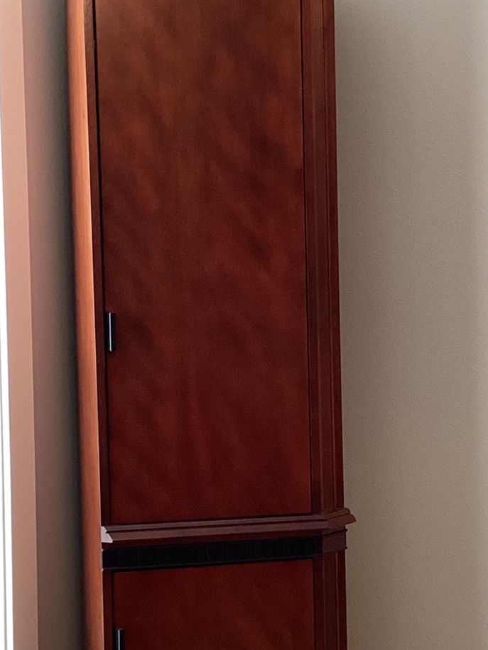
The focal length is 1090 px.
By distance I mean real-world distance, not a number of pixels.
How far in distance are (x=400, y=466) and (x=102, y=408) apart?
0.79 metres

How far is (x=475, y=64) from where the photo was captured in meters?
2.54

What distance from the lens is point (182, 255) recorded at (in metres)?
2.26

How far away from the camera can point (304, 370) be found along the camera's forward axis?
91.1 inches

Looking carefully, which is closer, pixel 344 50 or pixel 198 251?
pixel 198 251

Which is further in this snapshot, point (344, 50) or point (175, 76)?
point (344, 50)

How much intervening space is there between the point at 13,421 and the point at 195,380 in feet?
1.40

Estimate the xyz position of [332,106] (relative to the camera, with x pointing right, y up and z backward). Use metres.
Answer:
(0.19, 0.47, -2.39)

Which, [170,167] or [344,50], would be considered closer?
[170,167]

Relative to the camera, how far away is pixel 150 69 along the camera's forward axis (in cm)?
227

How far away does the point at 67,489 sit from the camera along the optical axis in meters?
2.53

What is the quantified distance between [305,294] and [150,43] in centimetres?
60

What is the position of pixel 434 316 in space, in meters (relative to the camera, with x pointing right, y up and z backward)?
(0.45, 0.02, -2.58)

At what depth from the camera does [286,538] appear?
7.45 ft

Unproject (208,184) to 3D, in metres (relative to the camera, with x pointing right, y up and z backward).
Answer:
(-0.07, 0.29, -2.28)

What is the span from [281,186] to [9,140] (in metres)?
0.60

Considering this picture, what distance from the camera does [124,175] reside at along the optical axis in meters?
2.24

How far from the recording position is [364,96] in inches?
105

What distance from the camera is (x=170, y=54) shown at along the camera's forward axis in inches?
89.4

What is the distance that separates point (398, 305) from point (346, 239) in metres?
0.21

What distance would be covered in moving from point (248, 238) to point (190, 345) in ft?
0.84
